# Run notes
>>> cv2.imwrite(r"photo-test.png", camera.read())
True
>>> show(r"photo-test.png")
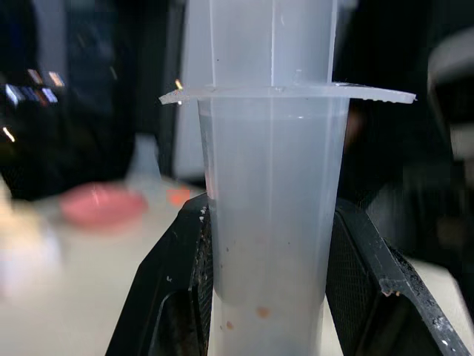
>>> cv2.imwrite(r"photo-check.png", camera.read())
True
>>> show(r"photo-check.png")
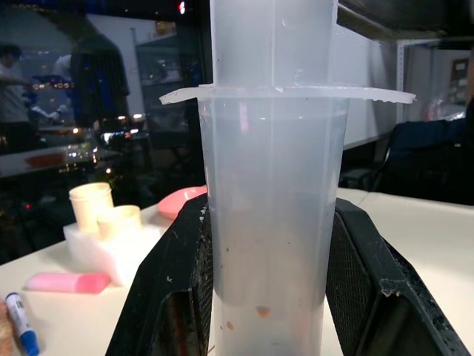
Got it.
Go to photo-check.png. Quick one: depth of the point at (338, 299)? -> Depth: 7.7 centimetres.
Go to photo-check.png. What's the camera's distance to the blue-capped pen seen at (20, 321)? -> Roughly 34.0 centimetres.
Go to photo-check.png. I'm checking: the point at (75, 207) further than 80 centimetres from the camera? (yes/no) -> no
